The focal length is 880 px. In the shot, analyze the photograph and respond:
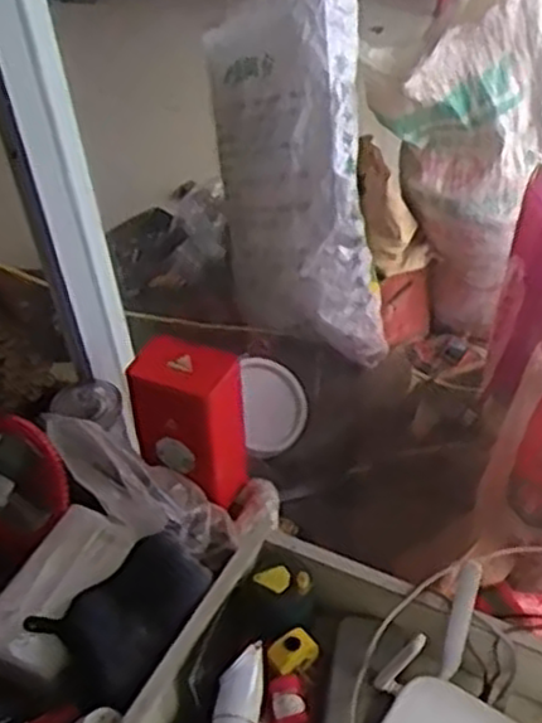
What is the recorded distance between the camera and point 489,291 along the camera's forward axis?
6.303 feet

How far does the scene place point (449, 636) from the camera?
734 millimetres

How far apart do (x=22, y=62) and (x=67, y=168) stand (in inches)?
3.74

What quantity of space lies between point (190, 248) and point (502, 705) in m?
1.606

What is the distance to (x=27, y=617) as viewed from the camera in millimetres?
796

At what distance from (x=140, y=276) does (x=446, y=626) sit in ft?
5.303

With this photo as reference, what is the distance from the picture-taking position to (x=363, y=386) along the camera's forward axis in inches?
70.22

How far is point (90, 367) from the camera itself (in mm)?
949

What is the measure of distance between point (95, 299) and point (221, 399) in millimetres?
173

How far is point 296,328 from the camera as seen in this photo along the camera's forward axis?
181.2cm

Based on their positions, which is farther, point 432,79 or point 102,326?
point 432,79

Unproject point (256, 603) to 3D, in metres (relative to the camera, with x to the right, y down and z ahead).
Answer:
(-0.013, 0.219, 0.779)

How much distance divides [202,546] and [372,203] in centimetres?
105.0

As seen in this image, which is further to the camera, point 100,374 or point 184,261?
point 184,261

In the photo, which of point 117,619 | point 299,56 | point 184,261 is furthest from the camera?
point 184,261

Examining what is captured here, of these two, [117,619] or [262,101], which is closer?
[117,619]

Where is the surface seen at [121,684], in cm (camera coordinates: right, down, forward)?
(-12.8, 27.6, 72.9)

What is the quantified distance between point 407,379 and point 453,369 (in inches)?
4.55

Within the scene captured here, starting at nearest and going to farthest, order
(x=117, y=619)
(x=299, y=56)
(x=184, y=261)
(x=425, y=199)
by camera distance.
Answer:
(x=117, y=619), (x=299, y=56), (x=425, y=199), (x=184, y=261)

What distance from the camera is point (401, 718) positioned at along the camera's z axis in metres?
0.710

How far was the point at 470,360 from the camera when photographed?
186.3 centimetres

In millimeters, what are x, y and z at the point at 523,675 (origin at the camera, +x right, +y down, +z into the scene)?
(219, 272, 740)

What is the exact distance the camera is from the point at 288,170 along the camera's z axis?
1.674 m
